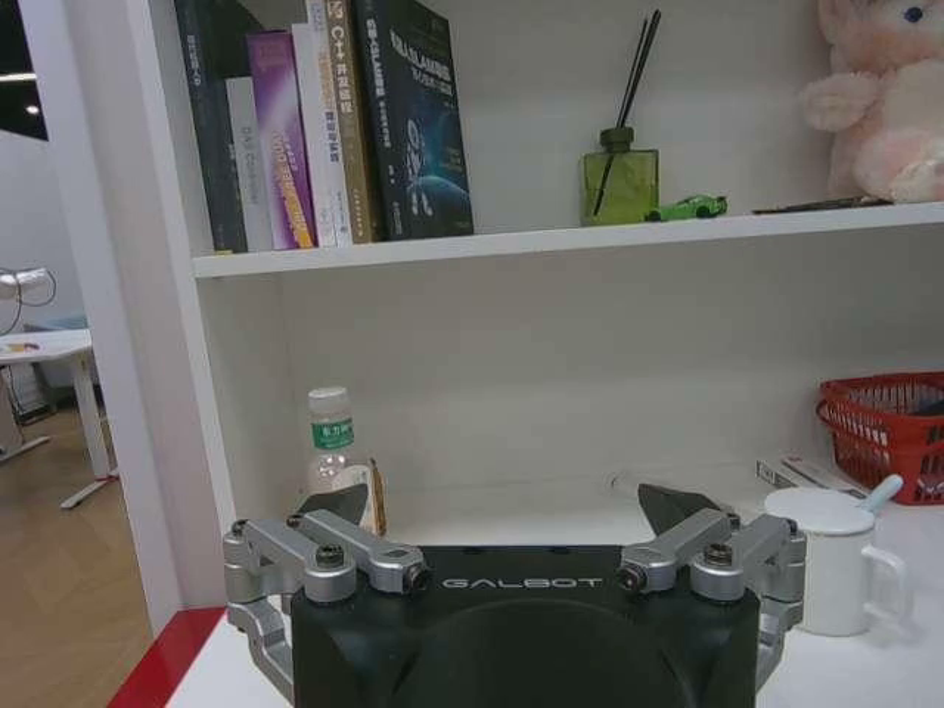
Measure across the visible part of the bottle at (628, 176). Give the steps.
True span ≈ 9.0 cm
Opposite edges: (581, 176), (657, 176)
Span in the image = 657 − 581 = 76 px
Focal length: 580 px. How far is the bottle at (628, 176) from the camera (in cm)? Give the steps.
Distance = focal length × true span ÷ span in the image = 580 × 9.0 ÷ 76 = 68.7 cm
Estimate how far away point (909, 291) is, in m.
0.780
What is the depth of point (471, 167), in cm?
72.9
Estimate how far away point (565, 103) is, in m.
0.718
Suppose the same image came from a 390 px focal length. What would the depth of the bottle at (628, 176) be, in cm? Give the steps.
Distance = focal length × true span ÷ span in the image = 390 × 9.0 ÷ 76 = 46.2 cm
